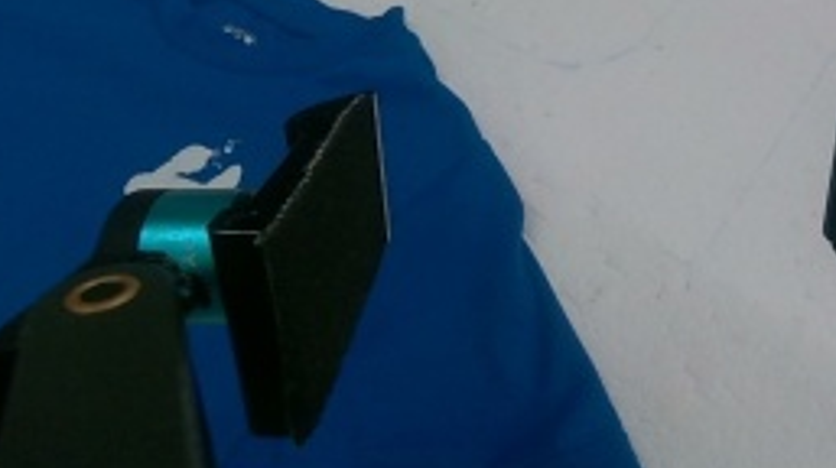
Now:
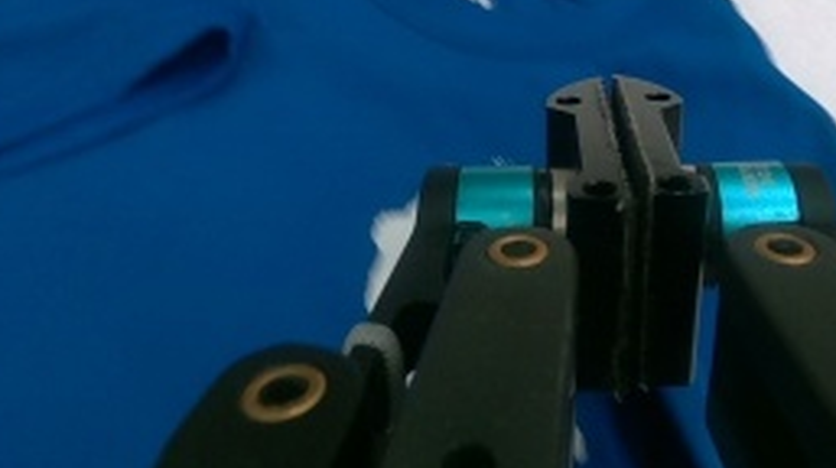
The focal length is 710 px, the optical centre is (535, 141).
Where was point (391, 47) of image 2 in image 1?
[171, 67]
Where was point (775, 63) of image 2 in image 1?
[439, 77]
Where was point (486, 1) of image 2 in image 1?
[249, 39]
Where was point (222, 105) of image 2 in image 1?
[32, 103]
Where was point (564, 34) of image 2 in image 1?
[297, 59]
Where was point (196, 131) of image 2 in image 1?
[7, 120]
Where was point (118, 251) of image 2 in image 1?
out of view
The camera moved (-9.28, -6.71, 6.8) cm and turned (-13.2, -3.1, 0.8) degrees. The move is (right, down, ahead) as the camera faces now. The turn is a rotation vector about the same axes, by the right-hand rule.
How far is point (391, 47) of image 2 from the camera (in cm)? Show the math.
In image 1: (171, 67)
Lens distortion: small
With the camera's turn undone = (171, 67) rotated by (13.2, 3.1, -0.8) degrees = (199, -96)
Disparity in x = 199 - 391 = -192 px
Pixels from centre = 199 - 535 = -336 px
Depth = (focal length * move right - pixels from centre * move ahead) / disparity = (710 * (-9.28) - (-336) * 6.8) / (-192) = (-6588.8 - (-2284.8)) / (-192) = -4304 / (-192) = 22.4 cm
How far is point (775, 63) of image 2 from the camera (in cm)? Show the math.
In image 1: (439, 77)
Lens distortion: small
With the camera's turn undone = (439, 77) rotated by (13.2, 3.1, -0.8) degrees = (472, -92)
Disparity in x = 472 - 775 = -303 px
Pixels from centre = 472 - 535 = -63 px
Depth = (focal length * move right - pixels from centre * move ahead) / disparity = (710 * (-9.28) - (-63) * 6.8) / (-303) = (-6588.8 - (-428.4)) / (-303) = -6160.4 / (-303) = 20.3 cm
